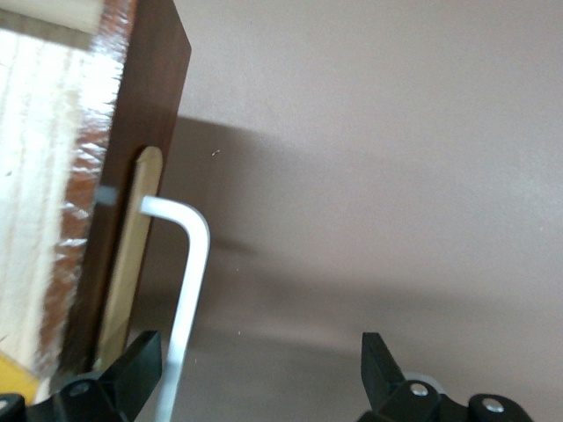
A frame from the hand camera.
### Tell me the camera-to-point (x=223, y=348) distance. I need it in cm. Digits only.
28.6

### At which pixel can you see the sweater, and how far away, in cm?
sweater not found

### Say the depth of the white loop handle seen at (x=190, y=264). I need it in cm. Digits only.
14.5

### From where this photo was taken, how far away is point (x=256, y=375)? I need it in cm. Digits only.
28.7

